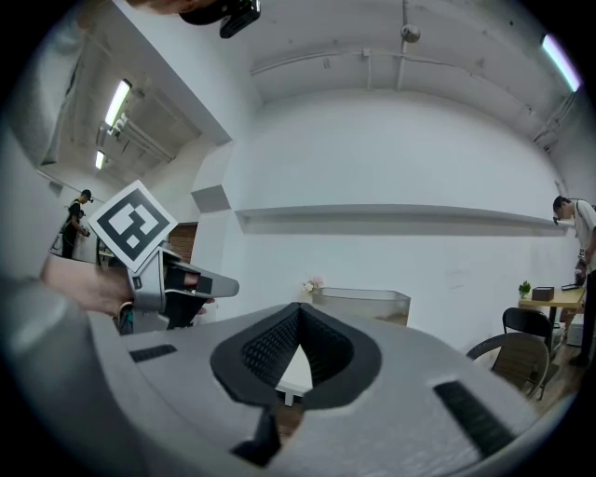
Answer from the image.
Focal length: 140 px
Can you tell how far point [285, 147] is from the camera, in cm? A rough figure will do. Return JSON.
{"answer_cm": 110}

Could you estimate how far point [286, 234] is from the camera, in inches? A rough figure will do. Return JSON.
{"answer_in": 41}

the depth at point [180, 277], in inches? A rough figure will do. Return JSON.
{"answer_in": 5}

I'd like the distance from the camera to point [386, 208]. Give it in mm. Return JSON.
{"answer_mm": 806}

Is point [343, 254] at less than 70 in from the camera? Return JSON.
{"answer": true}

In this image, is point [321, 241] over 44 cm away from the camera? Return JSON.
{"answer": true}

